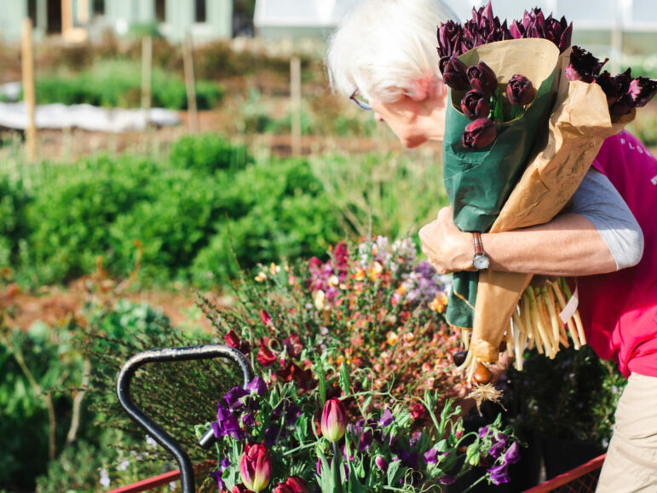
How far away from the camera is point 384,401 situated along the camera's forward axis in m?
1.72

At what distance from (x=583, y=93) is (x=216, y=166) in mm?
6965

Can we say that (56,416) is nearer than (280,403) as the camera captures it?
No

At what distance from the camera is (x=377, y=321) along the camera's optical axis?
1954mm

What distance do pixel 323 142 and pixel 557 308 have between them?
8.97 m

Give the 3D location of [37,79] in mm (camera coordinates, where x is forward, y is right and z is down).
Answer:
(15061, -5495, -3153)

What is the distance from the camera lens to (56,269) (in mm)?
5942

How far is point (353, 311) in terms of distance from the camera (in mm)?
1992

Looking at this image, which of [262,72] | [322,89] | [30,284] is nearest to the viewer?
[30,284]

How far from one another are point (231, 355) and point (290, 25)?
18.3m

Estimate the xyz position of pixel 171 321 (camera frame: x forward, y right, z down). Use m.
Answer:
(4.89, -0.97, 0.47)

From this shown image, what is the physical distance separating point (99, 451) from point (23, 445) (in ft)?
1.32

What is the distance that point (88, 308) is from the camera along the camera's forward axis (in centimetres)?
366

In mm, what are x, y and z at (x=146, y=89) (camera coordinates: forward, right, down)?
(9918, -2268, -1966)

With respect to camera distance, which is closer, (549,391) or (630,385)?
(630,385)

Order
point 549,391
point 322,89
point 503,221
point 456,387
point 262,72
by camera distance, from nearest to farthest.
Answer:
point 503,221, point 456,387, point 549,391, point 322,89, point 262,72

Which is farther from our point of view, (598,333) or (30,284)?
(30,284)

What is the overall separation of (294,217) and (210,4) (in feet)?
71.0

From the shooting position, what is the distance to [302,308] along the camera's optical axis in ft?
6.62

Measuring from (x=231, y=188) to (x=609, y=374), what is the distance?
4.56 meters

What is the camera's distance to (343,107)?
1248cm

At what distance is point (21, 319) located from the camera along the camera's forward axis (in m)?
5.15

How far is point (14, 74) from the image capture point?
18.1 m
